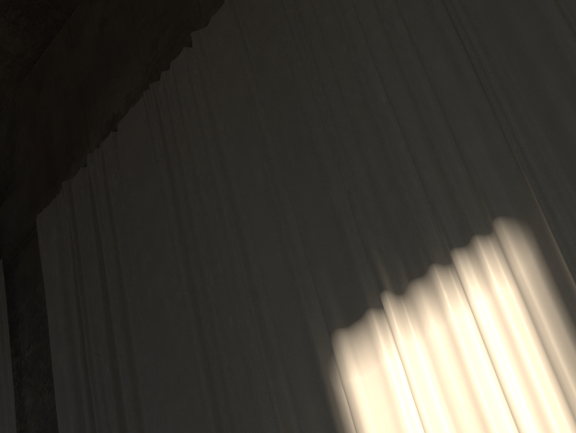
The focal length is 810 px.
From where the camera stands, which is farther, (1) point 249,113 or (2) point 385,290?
(1) point 249,113

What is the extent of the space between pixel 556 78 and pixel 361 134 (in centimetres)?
172

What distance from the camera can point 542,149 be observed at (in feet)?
18.4

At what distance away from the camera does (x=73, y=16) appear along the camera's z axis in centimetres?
1223

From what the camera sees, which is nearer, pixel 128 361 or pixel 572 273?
pixel 572 273

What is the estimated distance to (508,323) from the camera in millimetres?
5315

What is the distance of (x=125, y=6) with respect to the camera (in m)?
11.1

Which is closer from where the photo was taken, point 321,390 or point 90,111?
point 321,390

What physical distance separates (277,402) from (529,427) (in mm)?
2348

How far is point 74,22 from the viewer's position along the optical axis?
478 inches

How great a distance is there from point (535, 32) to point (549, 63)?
29cm

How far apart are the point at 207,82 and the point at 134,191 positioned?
148 centimetres

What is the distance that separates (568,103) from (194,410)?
4166 millimetres

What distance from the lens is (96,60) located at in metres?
11.3

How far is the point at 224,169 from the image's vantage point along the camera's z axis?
821cm

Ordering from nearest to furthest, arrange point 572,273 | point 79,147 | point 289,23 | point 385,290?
point 572,273 < point 385,290 < point 289,23 < point 79,147

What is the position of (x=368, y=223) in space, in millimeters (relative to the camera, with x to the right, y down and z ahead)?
(641, 59, 6519)

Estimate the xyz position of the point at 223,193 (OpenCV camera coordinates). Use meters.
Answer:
(-0.64, -0.21, 8.15)

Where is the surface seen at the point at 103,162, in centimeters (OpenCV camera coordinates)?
(-220, -62, 1002)

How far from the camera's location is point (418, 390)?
5593 millimetres

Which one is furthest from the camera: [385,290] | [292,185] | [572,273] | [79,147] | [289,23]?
[79,147]

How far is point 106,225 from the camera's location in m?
9.53

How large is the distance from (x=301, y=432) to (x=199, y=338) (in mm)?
1729
